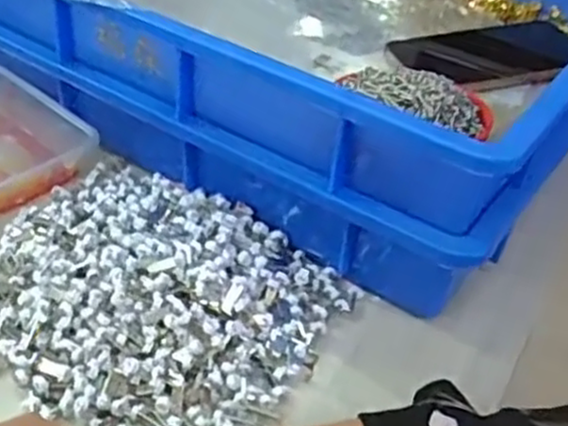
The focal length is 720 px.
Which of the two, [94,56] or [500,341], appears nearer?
[94,56]

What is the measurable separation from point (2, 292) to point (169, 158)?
6.69 inches

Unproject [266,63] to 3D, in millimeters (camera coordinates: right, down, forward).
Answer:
(-11, -89, 427)

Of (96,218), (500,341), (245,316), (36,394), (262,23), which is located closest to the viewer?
(36,394)

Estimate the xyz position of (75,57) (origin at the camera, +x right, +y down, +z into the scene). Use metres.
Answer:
(-0.158, -0.119, 0.531)

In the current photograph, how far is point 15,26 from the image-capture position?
0.577 metres

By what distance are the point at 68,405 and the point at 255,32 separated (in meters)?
0.349

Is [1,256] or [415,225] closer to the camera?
[415,225]

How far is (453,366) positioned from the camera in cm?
45.4

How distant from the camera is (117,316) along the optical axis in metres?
0.420

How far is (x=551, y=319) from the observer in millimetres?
1527

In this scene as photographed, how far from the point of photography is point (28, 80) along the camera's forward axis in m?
0.586

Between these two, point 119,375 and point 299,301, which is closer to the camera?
point 119,375

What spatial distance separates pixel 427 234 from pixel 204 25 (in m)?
0.300

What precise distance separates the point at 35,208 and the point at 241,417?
22.0 centimetres

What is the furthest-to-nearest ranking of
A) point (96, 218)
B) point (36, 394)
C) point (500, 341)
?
point (500, 341)
point (96, 218)
point (36, 394)

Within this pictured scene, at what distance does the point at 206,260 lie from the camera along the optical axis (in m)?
0.454

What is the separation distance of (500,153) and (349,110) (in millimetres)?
81

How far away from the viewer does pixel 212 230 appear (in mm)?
481

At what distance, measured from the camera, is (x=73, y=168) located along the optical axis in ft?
1.843

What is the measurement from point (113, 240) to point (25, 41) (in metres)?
0.216

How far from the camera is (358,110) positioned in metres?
0.397

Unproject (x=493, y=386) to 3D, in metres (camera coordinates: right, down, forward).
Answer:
(0.121, 0.100, 0.448)
